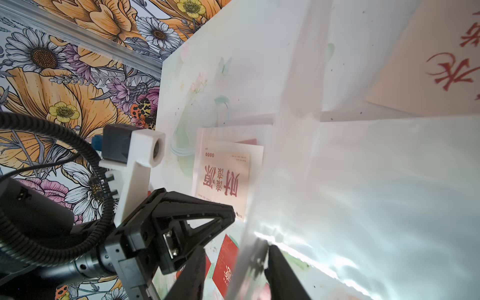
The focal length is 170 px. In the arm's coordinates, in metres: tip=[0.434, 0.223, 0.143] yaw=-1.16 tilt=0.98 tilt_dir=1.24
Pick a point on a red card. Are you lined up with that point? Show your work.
Red card: pixel (229, 250)
Going straight down, the gripper lands at: (326, 218)
Gap right in the image: about -0.160 m
Gap up in the image: about -0.073 m
Image right, in the arm's axes = (cos(yaw), sin(yaw)) = (cos(-1.16), sin(-1.16)) = (0.399, -0.917)
Image up, in the arm's axes = (-sin(yaw), cos(yaw)) = (0.917, 0.399)
Move = gap right * image right + gap up * image up = -0.160 * (0.399, -0.917) + (-0.073) * (0.917, 0.399) = (-0.131, 0.118) m
Goal = tip + move = (0.434, 0.223) + (-0.131, 0.118) = (0.303, 0.341) m
Length of the move = sqrt((-0.131)^2 + 0.118^2) = 0.176 m
Lined up (within 0.02 m)? 0.176 >= 0.02, so no
